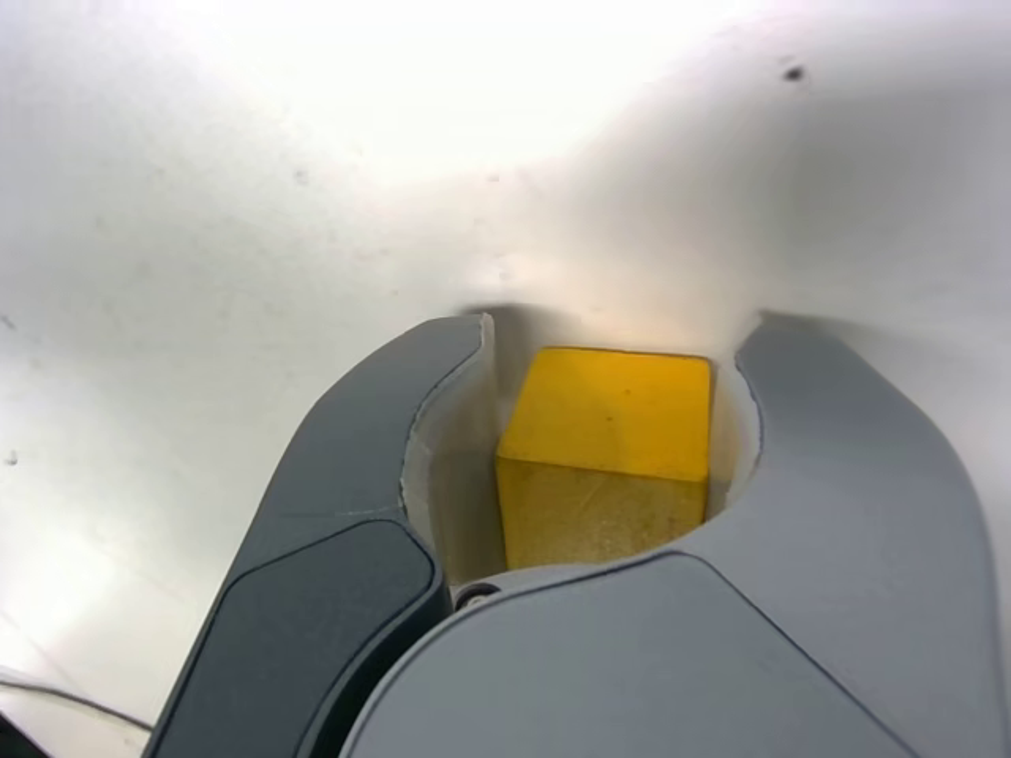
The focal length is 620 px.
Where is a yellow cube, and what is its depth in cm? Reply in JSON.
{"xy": [602, 461], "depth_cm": 11.6}
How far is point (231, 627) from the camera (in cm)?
6.6
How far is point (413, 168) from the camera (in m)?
0.133
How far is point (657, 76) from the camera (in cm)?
11.2
